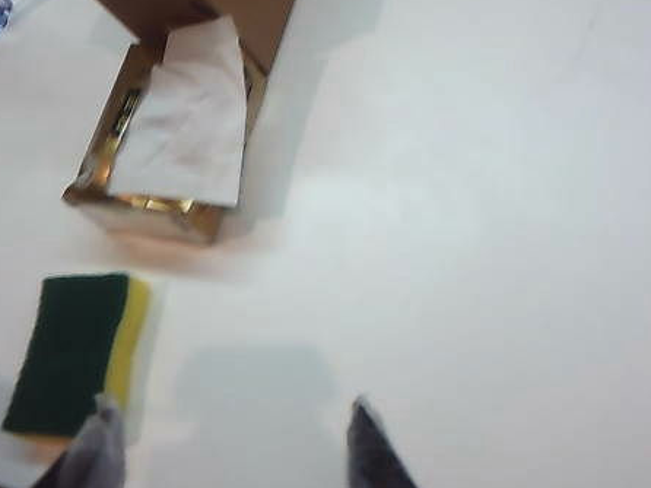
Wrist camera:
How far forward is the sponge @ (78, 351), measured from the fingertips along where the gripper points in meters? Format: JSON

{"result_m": 0.230}

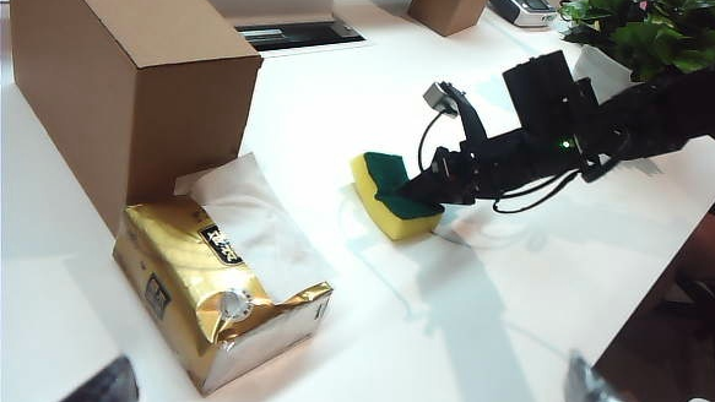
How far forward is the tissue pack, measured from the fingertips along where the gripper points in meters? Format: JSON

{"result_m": 0.224}

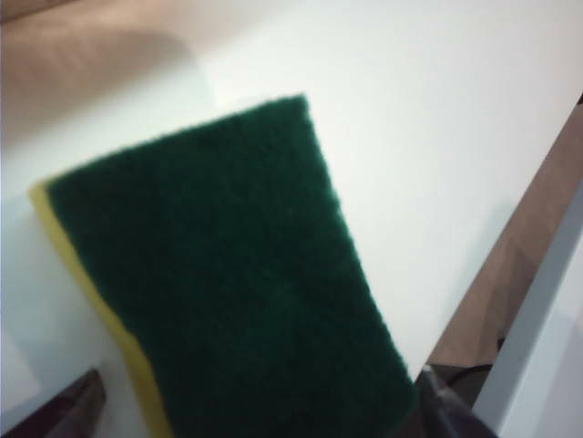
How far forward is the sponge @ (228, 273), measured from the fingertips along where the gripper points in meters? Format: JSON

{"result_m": 0.035}

